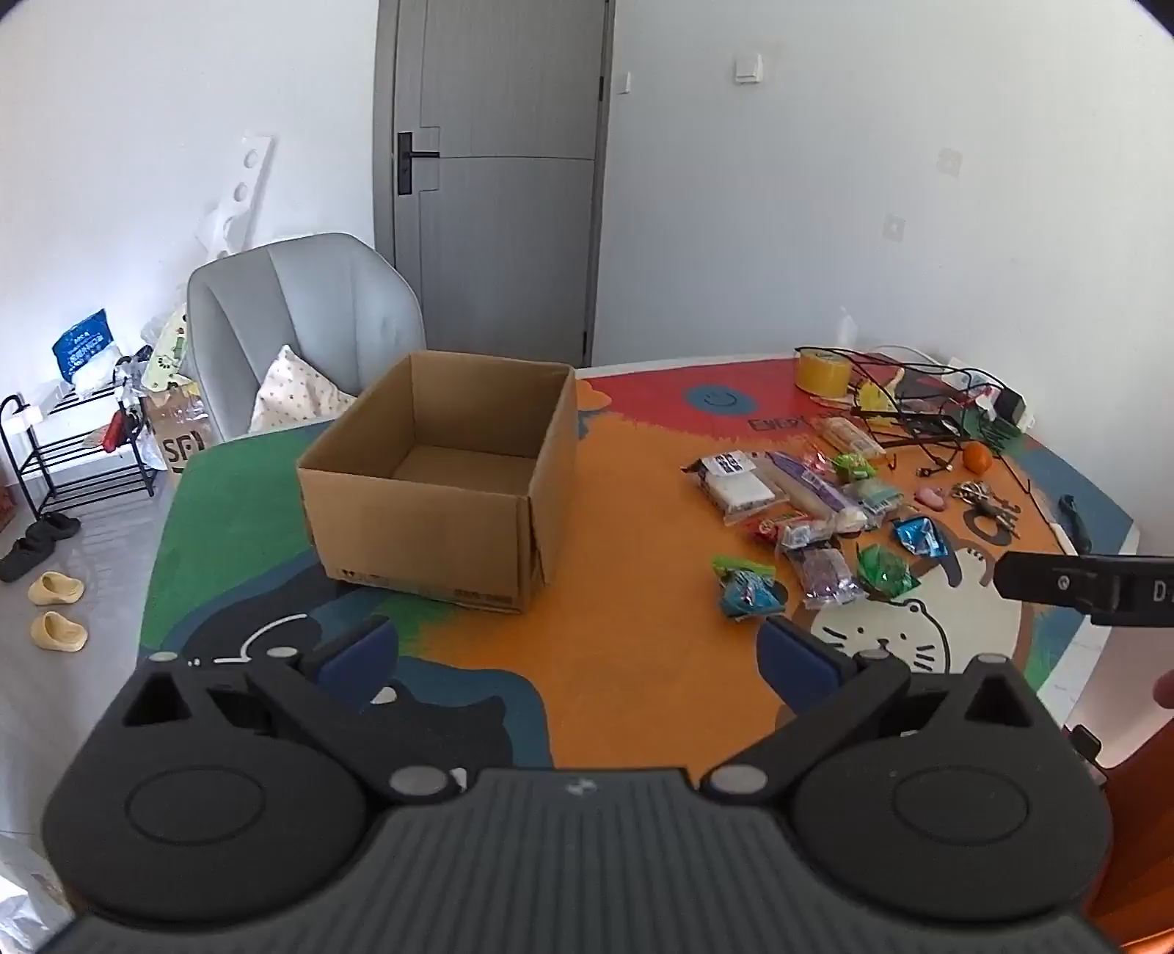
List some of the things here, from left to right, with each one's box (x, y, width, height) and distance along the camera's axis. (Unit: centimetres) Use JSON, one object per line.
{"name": "cardboard box", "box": [141, 383, 75, 98], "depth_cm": 139.1}
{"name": "gray chair", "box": [188, 233, 237, 207], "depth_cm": 93.0}
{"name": "white spotted pillow", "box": [249, 345, 107, 89], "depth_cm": 83.3}
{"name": "cardboard box", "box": [298, 351, 279, 259], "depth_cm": 48.0}
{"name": "clear plastic snack bag", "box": [682, 451, 105, 74], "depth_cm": 47.7}
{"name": "green snack packet", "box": [711, 555, 65, 28], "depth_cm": 38.9}
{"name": "blue snack packet", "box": [719, 569, 66, 50], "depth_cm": 35.9}
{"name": "clear plastic snack bag", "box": [776, 514, 60, 41], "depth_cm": 41.1}
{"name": "clear plastic snack bag", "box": [787, 545, 78, 65], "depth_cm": 37.5}
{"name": "yellow tape roll", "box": [795, 349, 56, 50], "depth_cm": 70.2}
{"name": "clear plastic snack bag", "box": [813, 416, 72, 44], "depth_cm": 57.9}
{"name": "green snack packet", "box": [831, 453, 44, 28], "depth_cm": 51.0}
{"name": "green snack packet", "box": [857, 545, 62, 55], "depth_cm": 37.3}
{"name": "blue snack packet", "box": [894, 516, 54, 42], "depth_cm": 42.8}
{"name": "orange fruit", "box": [963, 442, 30, 34], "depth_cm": 56.3}

